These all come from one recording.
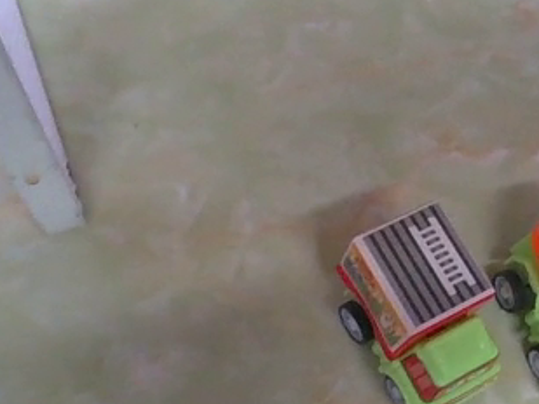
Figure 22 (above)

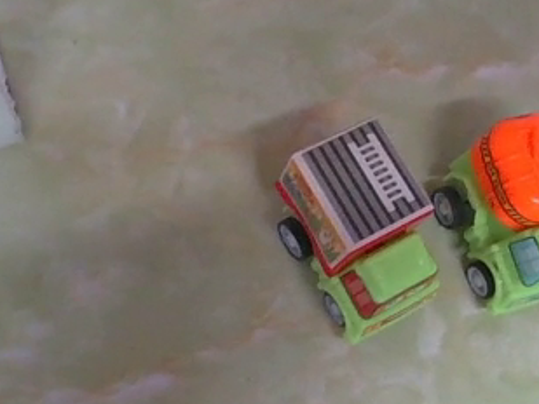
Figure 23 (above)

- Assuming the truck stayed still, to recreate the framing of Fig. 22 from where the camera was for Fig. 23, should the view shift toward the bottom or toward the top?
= toward the top
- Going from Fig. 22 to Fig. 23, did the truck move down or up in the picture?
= up
